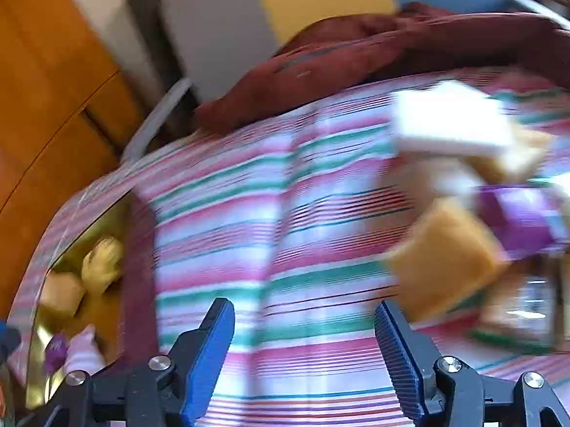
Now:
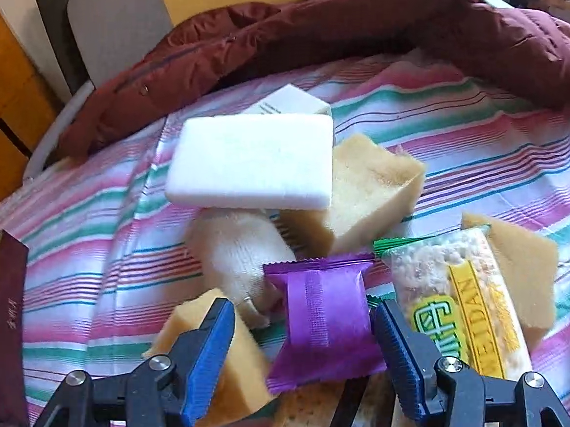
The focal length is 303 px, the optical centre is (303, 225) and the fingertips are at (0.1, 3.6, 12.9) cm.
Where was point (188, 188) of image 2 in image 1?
[423, 135]
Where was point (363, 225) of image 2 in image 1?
[522, 170]
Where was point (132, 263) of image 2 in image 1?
[327, 204]
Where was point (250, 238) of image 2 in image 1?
[460, 173]
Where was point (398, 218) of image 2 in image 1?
[534, 173]
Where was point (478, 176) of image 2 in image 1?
out of view
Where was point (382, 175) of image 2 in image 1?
[528, 141]
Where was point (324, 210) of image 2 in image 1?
[501, 158]
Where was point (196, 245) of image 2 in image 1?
[409, 182]
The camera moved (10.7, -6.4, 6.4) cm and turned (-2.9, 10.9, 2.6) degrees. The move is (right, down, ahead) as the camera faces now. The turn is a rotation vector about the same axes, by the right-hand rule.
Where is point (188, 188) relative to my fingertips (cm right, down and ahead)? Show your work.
Same point in image 1: (423, 135)
Lens distortion: too large to triangulate
Depth ~ 15.9 cm
Right of the camera ~ -6.4 cm
Down from the camera ~ -2.0 cm
Offset = (right, down, depth) - fingertips = (-6.4, -2.0, 15.9) - (0.1, 3.6, 12.9) = (-6.5, -5.6, 3.0) cm
If I closed now, would that point be between the fingertips? no
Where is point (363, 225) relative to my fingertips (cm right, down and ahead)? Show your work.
Same point in image 1: (522, 170)
Lens distortion: too large to triangulate
Depth ~ 16.5 cm
Right of the camera = (x - centre x) * depth / focal length = (363 - 303) * 16.5 / 303 = 3.3 cm
Down from the camera = (y - centre y) * depth / focal length = (225 - 225) * 16.5 / 303 = 0.0 cm
Offset = (right, down, depth) - fingertips = (3.3, 0.0, 16.5) - (0.1, 3.6, 12.9) = (3.2, -3.6, 3.6) cm
If I closed now, would that point be between the fingertips? no
